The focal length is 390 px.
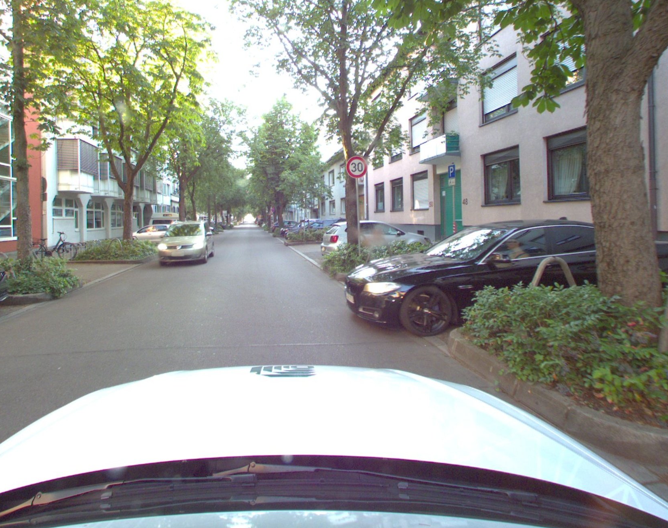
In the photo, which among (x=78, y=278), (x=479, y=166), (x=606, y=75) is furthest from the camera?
(x=479, y=166)

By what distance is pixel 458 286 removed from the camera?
557 centimetres

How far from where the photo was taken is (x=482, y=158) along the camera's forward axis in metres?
15.6

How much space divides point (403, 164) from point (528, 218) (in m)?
17.2

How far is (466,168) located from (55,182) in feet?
69.2

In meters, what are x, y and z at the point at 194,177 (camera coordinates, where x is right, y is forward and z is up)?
(-12.54, 32.86, 7.67)

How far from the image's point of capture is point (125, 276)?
11.2 metres

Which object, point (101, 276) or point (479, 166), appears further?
point (479, 166)

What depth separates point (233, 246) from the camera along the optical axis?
929 inches

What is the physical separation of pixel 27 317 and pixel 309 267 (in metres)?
8.05

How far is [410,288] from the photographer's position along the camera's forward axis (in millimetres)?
5429

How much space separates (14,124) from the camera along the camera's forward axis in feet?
25.1

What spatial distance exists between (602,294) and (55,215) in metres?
25.5

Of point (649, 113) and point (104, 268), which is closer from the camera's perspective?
point (649, 113)

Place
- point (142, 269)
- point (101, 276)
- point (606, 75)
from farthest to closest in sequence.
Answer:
point (142, 269) > point (101, 276) > point (606, 75)

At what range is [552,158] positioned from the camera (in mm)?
12545

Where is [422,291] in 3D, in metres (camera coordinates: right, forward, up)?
(1.17, 5.75, -0.34)

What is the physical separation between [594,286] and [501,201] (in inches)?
468

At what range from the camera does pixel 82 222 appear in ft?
76.4

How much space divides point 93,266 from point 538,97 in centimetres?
1411

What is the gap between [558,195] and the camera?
12.4m

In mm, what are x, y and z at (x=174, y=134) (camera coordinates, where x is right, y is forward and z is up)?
(-7470, 16837, 5963)

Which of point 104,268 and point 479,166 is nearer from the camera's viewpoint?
point 104,268
